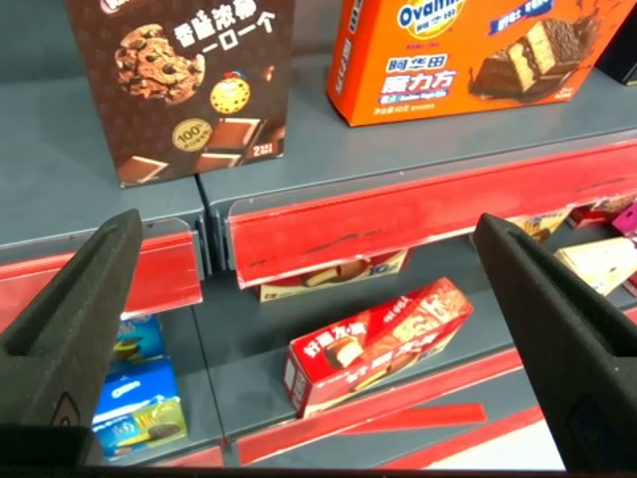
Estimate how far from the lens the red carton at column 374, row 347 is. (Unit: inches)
19.5 inches.
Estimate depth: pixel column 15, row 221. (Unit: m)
The camera is 0.192 meters from pixel column 15, row 221.
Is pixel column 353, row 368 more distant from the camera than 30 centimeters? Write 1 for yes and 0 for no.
1
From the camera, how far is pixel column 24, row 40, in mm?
Roughly 285 millimeters from the viewpoint.
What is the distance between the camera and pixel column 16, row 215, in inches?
I'd say 7.7 inches.
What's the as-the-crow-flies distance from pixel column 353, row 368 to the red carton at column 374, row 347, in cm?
Around 3.4 centimeters.
